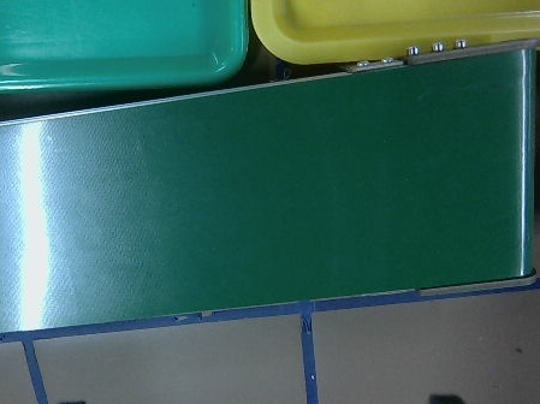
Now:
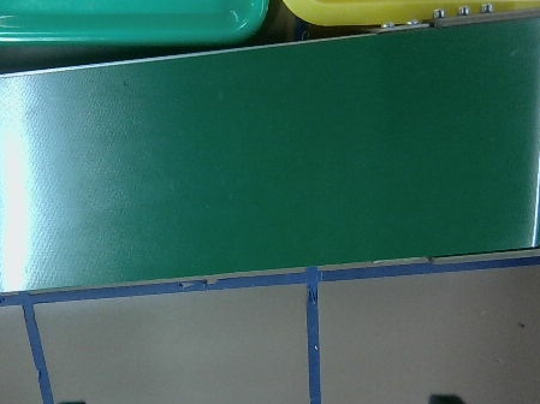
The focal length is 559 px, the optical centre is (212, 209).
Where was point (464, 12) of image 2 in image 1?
[438, 49]
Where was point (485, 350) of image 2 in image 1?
[483, 376]
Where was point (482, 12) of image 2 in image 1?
[456, 48]
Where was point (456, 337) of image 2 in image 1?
[453, 363]
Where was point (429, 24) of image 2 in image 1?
[403, 62]
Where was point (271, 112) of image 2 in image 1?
[252, 152]
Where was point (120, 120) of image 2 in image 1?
[106, 164]
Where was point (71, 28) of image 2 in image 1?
[59, 75]
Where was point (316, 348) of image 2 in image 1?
[313, 377]
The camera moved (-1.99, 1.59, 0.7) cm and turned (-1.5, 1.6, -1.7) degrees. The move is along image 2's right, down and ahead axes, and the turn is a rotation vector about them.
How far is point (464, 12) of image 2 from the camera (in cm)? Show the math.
Match in image 1: (438, 49)
Lens distortion: small
Corrected for the turn = (438, 49) rotated by (1.5, -1.6, 1.7) degrees = (427, 41)
Parallax in x = 427 - 464 = -37 px
Pixels from centre = 427 - 212 = 215 px
Depth = (focal length × move right - pixels from centre × move ahead) / parallax = (559 × (-1.99) - 215 × 0.7) / (-37) = (-1112.41 - 150.5) / (-37) = -1262.91 / (-37) = 34.1 cm
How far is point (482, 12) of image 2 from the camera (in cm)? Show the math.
Match in image 1: (456, 48)
Lens distortion: small
Corrected for the turn = (456, 48) rotated by (1.5, -1.6, 1.7) degrees = (444, 41)
Parallax in x = 444 - 482 = -38 px
Pixels from centre = 444 - 212 = 232 px
Depth = (focal length × move right - pixels from centre × move ahead) / parallax = (559 × (-1.99) - 232 × 0.7) / (-38) = (-1112.41 - 162.4) / (-38) = -1274.81 / (-38) = 33.5 cm
